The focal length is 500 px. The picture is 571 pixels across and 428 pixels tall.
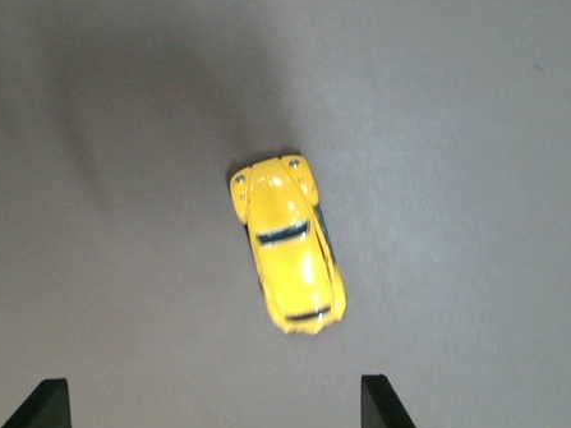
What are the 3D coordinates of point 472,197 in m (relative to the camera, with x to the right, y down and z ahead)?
(0.103, -0.009, 0.282)

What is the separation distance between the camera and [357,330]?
0.990 ft

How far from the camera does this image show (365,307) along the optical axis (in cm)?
29.8

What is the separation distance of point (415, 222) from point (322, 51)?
10.9 centimetres

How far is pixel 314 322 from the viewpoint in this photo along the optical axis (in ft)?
0.854

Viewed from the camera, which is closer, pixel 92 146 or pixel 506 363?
pixel 92 146

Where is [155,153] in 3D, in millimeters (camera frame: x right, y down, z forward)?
(-74, -34, 277)

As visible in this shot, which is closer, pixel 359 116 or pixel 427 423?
pixel 359 116

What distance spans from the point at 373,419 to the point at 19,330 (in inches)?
9.96

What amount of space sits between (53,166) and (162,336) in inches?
4.80

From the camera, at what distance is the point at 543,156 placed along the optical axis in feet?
0.908

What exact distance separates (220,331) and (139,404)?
2.95 inches

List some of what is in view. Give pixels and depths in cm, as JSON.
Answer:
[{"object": "car", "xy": [286, 242], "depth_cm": 24.4}]

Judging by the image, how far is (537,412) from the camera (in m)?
0.313

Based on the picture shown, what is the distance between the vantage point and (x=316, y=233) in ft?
0.819

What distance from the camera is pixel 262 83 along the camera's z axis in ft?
0.879

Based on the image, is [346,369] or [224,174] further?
[346,369]

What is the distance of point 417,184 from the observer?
28.1 cm
